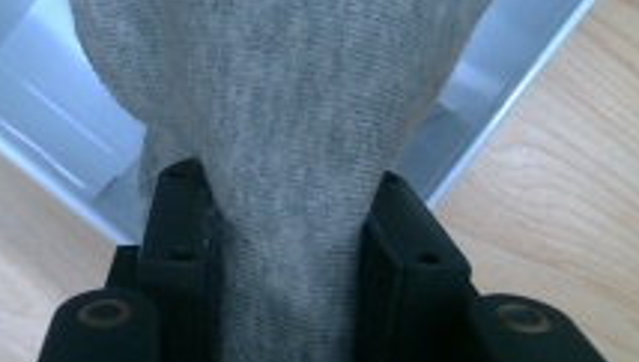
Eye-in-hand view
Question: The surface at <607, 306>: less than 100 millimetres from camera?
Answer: No.

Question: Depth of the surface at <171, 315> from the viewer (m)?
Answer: Approximately 0.075 metres.

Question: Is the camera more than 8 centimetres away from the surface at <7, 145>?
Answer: Yes.

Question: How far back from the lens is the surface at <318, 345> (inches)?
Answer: The depth is 3.5 inches.

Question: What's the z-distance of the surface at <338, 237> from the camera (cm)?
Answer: The camera is 8.8 centimetres from the surface at <338, 237>.

